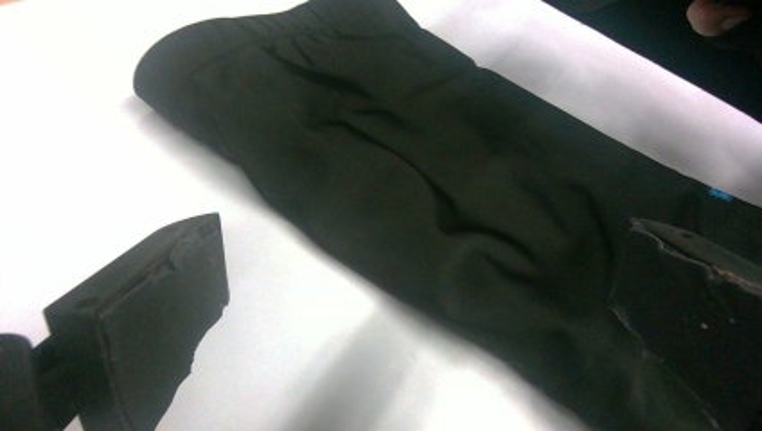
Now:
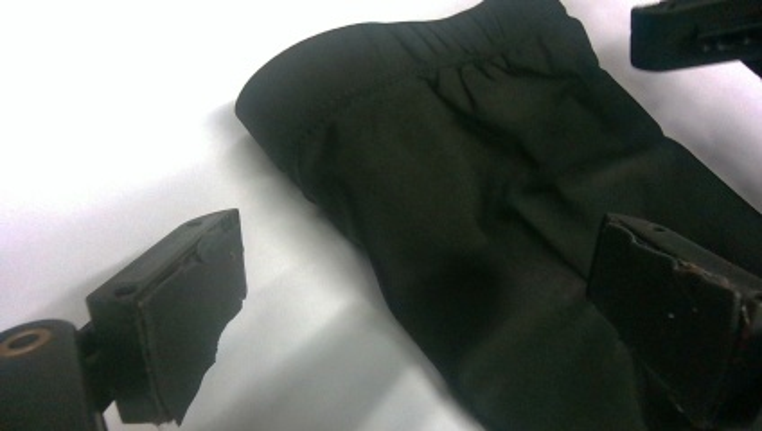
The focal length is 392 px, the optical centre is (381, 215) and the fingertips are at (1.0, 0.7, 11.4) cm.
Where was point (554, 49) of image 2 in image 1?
[379, 22]
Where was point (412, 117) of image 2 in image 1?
[255, 71]
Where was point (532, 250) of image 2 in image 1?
[359, 143]
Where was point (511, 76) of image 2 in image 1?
[341, 41]
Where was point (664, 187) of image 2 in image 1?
[480, 102]
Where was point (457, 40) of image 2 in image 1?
[291, 22]
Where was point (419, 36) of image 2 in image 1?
[259, 23]
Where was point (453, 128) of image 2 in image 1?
[288, 75]
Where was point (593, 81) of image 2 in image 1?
[417, 38]
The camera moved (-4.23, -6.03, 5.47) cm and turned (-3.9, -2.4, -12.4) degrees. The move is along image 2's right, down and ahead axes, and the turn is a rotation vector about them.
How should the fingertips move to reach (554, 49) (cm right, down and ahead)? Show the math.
Match in image 1: (379, 22)
Lens distortion: small
Corrected for the turn = (379, 22) rotated by (3.9, 2.4, 12.4) degrees = (442, -7)
Disparity in x = 442 - 554 = -112 px
Pixels from centre = 442 - 381 = 61 px
Depth = (focal length · move right - pixels from centre · move ahead) / disparity = (392 · (-4.23) - 61 · 5.47) / (-112) = (-1658.16 - 333.67) / (-112) = -1991.83 / (-112) = 17.8 cm
Right of the camera ≈ 7.9 cm
Down from the camera ≈ -7.7 cm
Offset = (right, down, depth) - fingertips = (7.9, -7.7, 17.8) - (1.0, 0.7, 11.4) = (6.9, -8.4, 6.4) cm
Between the fingers? no
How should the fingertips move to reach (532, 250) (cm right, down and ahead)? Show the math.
Match in image 1: (359, 143)
Lens distortion: small
Corrected for the turn = (359, 143) rotated by (3.9, 2.4, 12.4) degrees = (394, 114)
Disparity in x = 394 - 532 = -138 px
Pixels from centre = 394 - 381 = 13 px
Depth = (focal length · move right - pixels from centre · move ahead) / disparity = (392 · (-4.23) - 13 · 5.47) / (-138) = (-1658.16 - 71.11) / (-138) = -1729.27 / (-138) = 12.5 cm
Right of the camera = (x - centre x) · depth / focal length = (532 - 381) · 12.5 / 392 = 4.8 cm
Down from the camera = (y - centre y) · depth / focal length = (250 - 215) · 12.5 / 392 = 1.1 cm
Offset = (right, down, depth) - fingertips = (4.8, 1.1, 12.5) - (1.0, 0.7, 11.4) = (3.8, 0.4, 1.1) cm
Between the fingers? maybe
